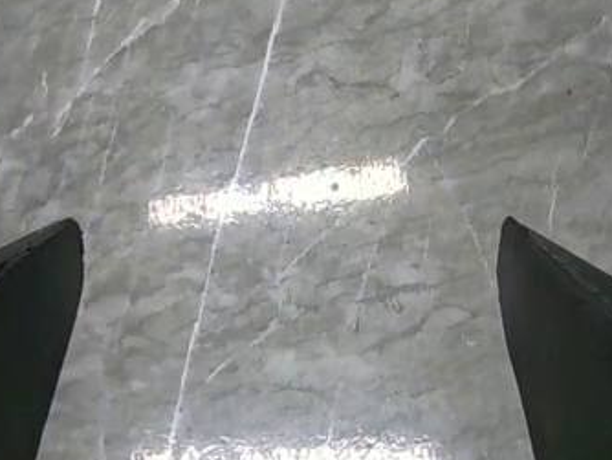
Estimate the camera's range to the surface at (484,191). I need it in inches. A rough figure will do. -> 12 in
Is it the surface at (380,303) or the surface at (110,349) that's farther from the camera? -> the surface at (110,349)
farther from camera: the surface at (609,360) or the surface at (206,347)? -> the surface at (206,347)
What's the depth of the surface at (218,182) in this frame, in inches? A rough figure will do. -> 14 in
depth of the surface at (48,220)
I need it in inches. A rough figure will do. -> 15 in
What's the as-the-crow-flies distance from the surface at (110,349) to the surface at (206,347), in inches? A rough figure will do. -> 2 in
